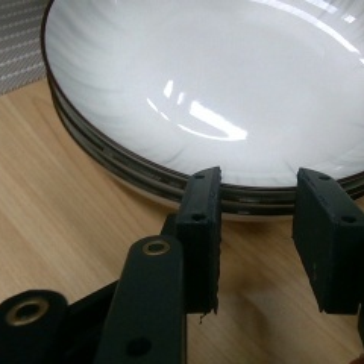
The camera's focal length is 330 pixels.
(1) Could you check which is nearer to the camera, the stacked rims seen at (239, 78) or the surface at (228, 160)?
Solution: surface at (228, 160)
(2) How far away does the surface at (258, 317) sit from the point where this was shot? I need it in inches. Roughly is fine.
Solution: 5
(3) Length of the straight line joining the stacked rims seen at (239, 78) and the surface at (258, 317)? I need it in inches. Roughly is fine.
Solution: 5
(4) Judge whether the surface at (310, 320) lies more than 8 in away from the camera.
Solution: No.
